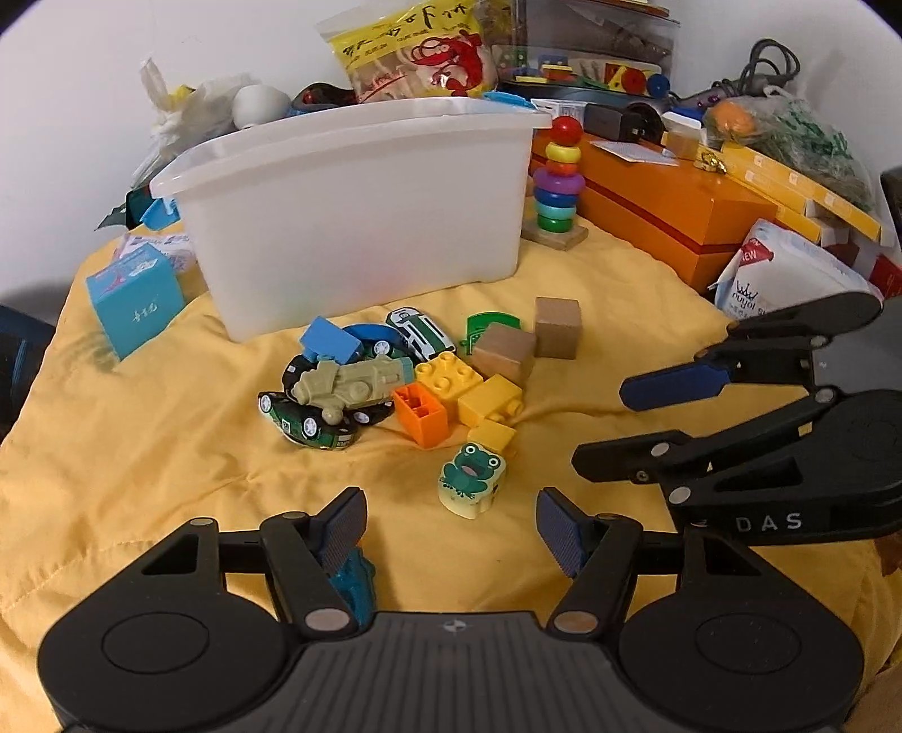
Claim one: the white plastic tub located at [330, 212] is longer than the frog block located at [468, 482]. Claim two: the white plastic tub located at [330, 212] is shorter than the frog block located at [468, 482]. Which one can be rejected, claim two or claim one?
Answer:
claim two
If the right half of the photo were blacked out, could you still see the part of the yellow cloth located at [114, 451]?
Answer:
yes
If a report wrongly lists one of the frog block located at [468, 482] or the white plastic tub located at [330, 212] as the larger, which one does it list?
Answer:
the frog block
